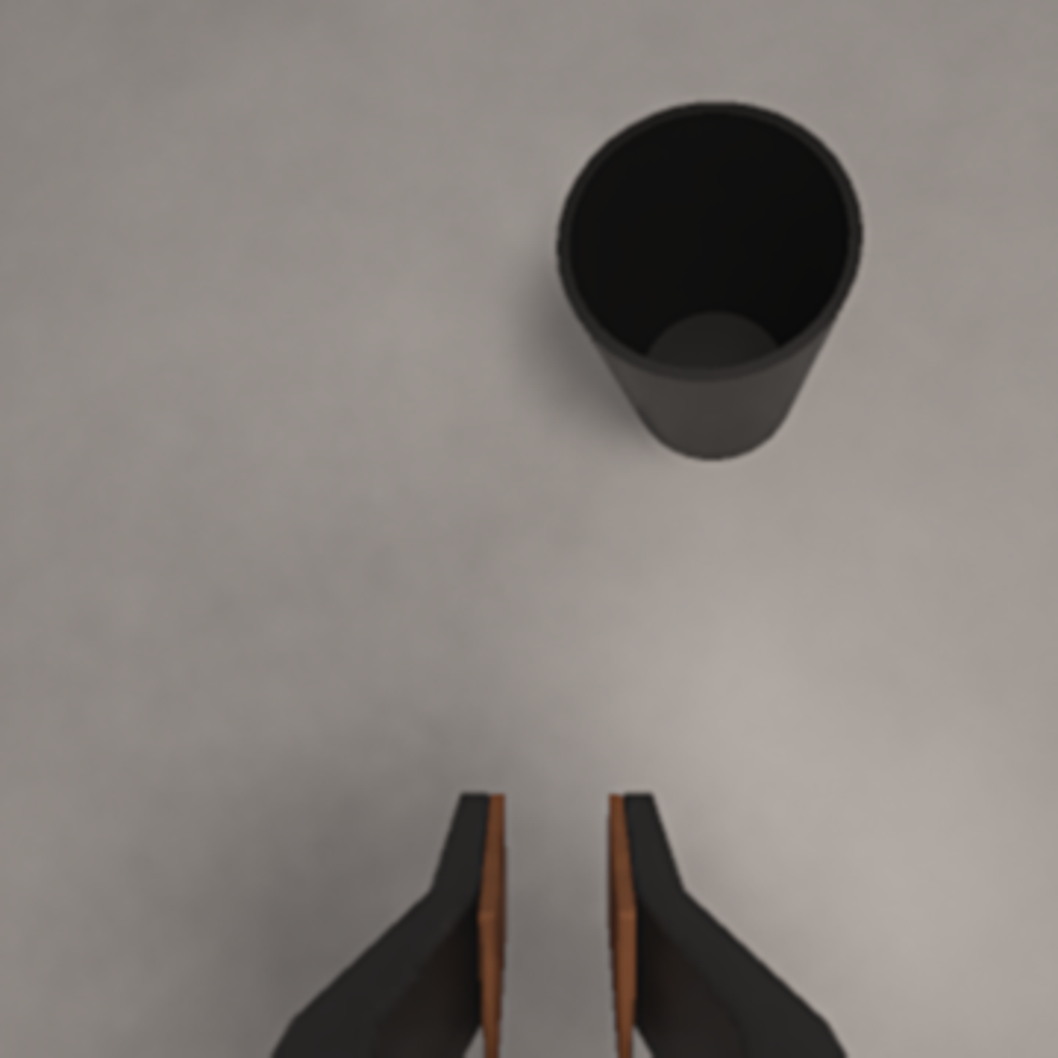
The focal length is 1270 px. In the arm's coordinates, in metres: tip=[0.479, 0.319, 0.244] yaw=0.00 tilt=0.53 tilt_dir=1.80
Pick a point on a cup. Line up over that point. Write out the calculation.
Cup: pixel (709, 268)
Spot straight below the gripper: (649, 843)
Error right in the image ~ 0.023 m
Error up in the image ~ 0.162 m
Image right, in the arm's axes = (cos(yaw), sin(yaw)) = (cos(0.00), sin(0.00)) = (1.000, 0.000)
Image up, in the arm's axes = (-sin(yaw), cos(yaw)) = (0.000, 1.000)
Move = error right * image right + error up * image up = 0.023 * (1.000, 0.000) + 0.162 * (0.000, 1.000) = (0.023, 0.162) m
New position = tip + move = (0.479, 0.319) + (0.023, 0.162) = (0.502, 0.481) m
Distance to move = sqrt(0.023**2 + 0.162**2) = 0.164 m
Lined up to begin with (within 0.02 m)? 0.164 >= 0.02, so no
